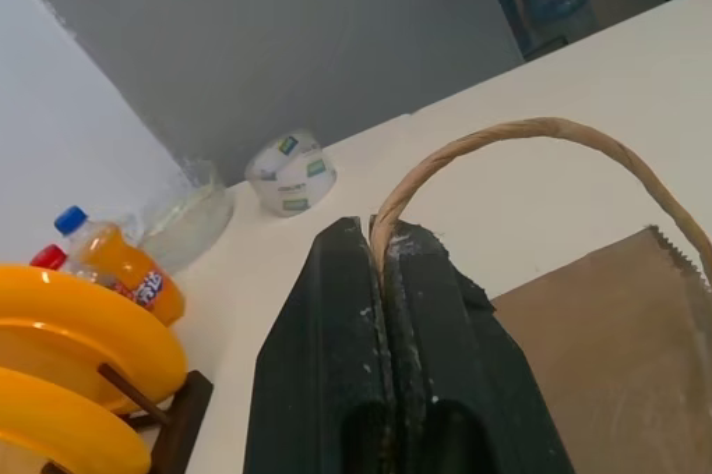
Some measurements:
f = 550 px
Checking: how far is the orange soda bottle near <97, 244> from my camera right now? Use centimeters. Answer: Looks like 52.0 cm.
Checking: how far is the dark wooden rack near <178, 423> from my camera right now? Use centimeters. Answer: Looks like 41.7 cm.
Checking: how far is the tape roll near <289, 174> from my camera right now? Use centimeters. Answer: Looks like 59.1 cm.
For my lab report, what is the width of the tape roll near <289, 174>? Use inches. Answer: Around 3.4 in, I'd say.
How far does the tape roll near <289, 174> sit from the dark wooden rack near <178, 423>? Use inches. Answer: 10.7 in or so.
